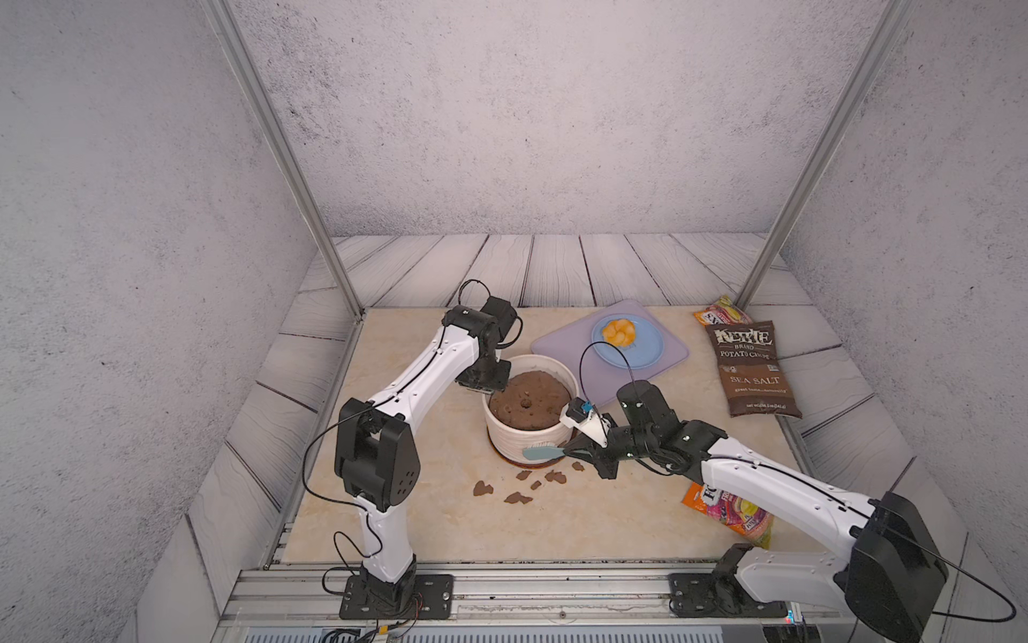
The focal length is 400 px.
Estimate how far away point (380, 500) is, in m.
0.505
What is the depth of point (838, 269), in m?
0.882
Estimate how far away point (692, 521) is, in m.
0.839
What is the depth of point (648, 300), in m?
1.260
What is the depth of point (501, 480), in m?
0.894
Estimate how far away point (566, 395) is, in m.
0.909
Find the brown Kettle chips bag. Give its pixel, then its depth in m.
(745, 352), 1.073 m
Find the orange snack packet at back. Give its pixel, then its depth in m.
(723, 311), 1.180 m
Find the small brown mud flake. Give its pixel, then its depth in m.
(515, 496), 0.870 m
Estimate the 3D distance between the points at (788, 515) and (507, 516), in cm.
52.9
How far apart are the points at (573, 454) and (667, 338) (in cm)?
54.7
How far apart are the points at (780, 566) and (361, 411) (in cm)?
61.1
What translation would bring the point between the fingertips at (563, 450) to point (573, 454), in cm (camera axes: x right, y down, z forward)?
1.7, 0.2, -1.4
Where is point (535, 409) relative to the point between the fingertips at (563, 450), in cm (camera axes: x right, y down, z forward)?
-5.2, -6.0, 11.1
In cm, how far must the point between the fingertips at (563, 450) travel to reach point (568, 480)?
16.1
